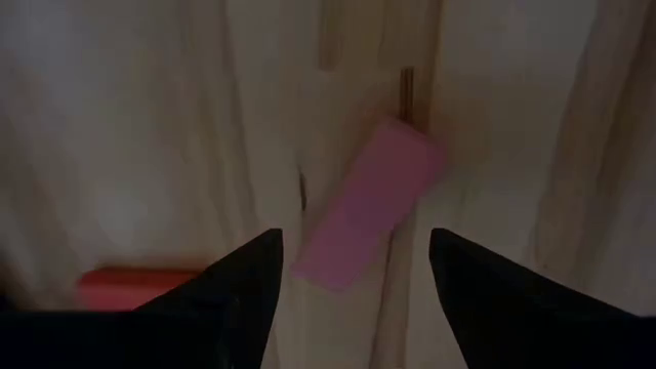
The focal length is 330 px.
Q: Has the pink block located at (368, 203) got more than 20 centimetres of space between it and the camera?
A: No
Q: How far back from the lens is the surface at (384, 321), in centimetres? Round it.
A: 16 centimetres from the camera.
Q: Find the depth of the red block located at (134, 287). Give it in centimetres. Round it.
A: Estimated at 17 centimetres.
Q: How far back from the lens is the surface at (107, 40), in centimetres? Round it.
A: 13 centimetres from the camera.
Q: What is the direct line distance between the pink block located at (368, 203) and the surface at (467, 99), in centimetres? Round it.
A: Straight line: 5 centimetres.
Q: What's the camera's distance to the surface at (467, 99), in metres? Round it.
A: Maybe 0.11 metres.
